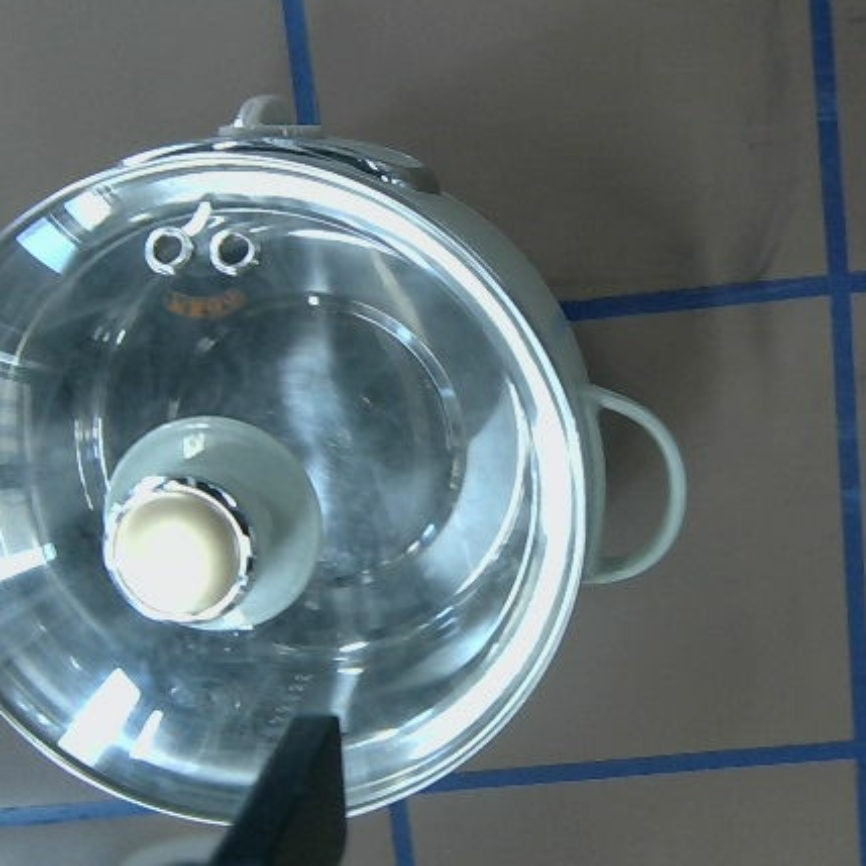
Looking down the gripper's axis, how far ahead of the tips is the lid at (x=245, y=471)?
0.129 m forward.

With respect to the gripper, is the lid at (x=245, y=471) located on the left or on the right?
Easy: left.

